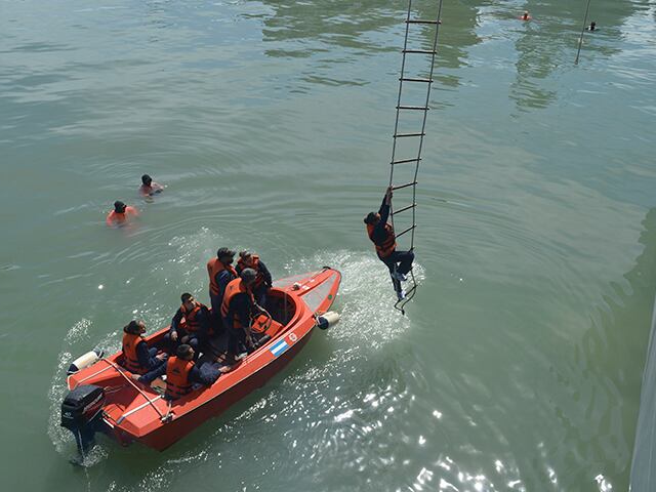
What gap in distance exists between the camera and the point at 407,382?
8640mm

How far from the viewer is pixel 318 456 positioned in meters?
7.50

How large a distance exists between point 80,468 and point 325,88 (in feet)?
55.2

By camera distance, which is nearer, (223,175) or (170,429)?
(170,429)

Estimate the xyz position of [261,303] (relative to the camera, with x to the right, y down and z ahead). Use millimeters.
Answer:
(-1126, 992, 9710)

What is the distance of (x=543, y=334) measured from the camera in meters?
9.48

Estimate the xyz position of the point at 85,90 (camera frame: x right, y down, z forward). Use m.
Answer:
(-9.01, -5.78, 21.42)

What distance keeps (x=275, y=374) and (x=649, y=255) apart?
8.25 m

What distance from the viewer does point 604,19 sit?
3346 cm

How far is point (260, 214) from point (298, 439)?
658 centimetres

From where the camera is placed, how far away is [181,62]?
82.0 ft

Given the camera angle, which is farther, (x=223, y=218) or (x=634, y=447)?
(x=223, y=218)

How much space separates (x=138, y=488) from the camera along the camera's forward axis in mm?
7234

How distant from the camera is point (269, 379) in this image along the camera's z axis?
338 inches

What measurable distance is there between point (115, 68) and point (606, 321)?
71.4 feet

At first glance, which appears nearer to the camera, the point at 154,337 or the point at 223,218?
the point at 154,337

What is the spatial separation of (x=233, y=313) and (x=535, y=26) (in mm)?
30116

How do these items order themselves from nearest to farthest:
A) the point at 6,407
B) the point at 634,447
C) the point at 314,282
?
the point at 634,447 → the point at 6,407 → the point at 314,282

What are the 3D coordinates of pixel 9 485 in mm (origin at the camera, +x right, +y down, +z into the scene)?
(-4057, 3057, 7392)

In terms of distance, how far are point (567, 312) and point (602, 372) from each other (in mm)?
1547

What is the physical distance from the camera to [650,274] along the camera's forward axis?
36.1 ft

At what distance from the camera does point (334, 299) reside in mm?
10403

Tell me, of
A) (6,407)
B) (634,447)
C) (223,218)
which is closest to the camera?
(634,447)
